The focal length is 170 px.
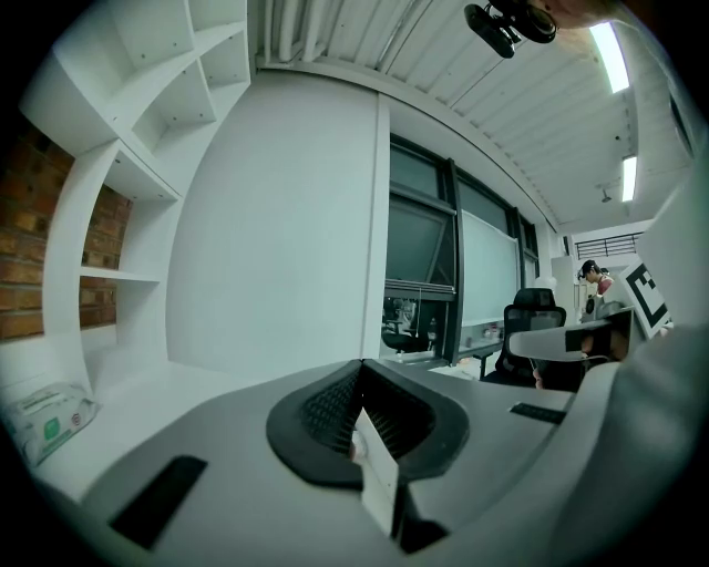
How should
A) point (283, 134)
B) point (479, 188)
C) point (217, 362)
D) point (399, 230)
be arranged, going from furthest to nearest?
point (479, 188) → point (399, 230) → point (283, 134) → point (217, 362)

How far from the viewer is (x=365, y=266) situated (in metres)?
0.821

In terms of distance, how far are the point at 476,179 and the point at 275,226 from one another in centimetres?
228.8

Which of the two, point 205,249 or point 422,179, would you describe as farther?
point 422,179

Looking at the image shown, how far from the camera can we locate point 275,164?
0.684 meters

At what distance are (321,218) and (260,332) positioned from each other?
0.585m

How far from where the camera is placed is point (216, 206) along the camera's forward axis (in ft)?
1.951

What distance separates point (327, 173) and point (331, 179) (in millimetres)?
46

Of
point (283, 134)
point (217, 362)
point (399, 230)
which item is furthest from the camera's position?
point (399, 230)

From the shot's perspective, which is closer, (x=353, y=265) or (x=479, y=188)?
(x=353, y=265)

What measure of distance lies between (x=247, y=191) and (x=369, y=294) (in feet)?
2.512

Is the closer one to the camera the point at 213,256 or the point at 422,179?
the point at 213,256

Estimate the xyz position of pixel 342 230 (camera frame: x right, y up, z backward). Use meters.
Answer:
(-0.060, 0.250, -0.789)

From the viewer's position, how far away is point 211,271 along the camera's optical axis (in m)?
0.587

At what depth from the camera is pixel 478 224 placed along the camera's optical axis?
5.136 feet

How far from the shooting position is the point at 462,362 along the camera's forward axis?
4.336 ft

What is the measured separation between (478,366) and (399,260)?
121.0cm

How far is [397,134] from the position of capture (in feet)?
4.079

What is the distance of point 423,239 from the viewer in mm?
1358

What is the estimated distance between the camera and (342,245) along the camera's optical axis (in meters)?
0.786

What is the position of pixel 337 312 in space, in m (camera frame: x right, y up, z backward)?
(-0.083, -0.142, -0.766)

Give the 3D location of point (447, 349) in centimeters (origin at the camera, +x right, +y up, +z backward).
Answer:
(81.6, -59.9, -132.4)

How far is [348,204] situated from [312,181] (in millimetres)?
213
